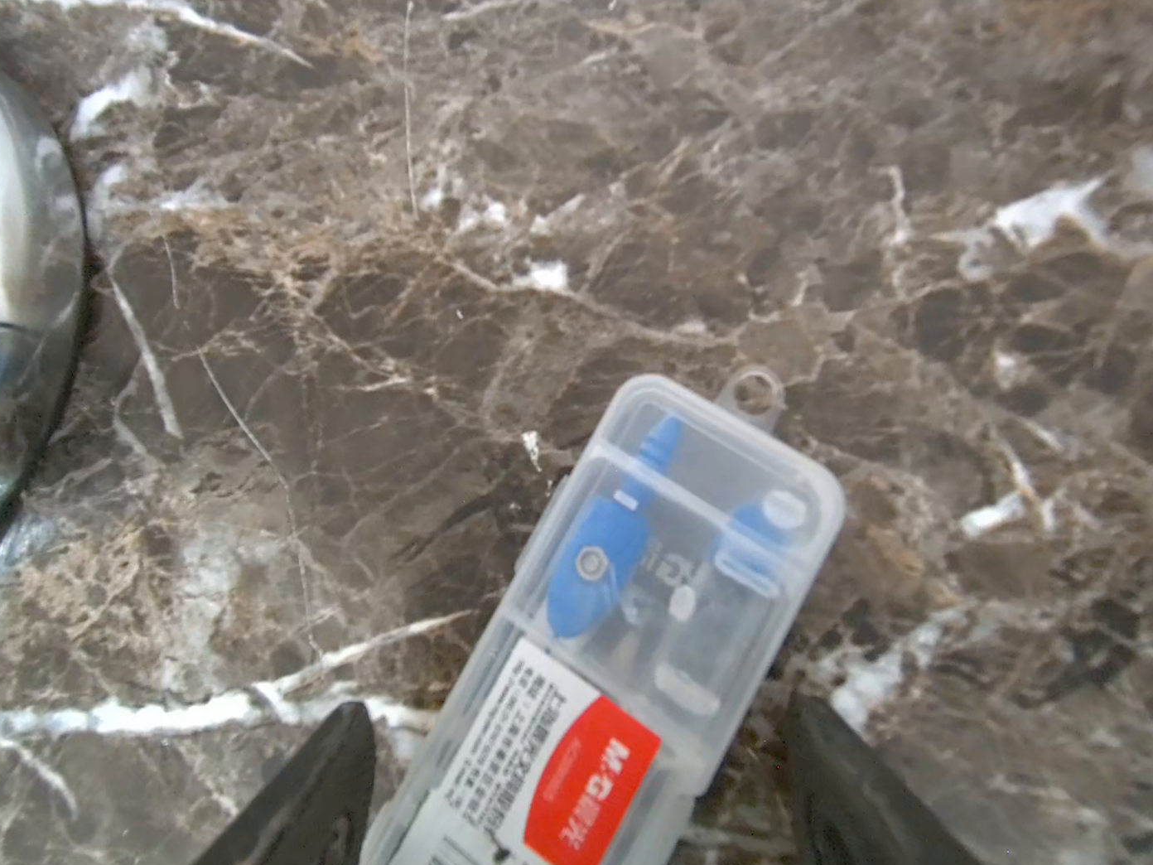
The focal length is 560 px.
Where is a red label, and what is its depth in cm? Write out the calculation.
Position in the image: (597, 767)
Endpoints: (545, 768), (626, 810)
Span in the image = sqrt((626 - 545)^2 + (810 - 768)^2) = 91 px
Physical span ≈ 1.5 cm
Depth = focal length * physical span / span in the image = 560 * 1.5 / 91 = 9.2 cm
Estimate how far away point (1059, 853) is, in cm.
8.9
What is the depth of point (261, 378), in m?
0.12
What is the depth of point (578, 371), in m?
0.11
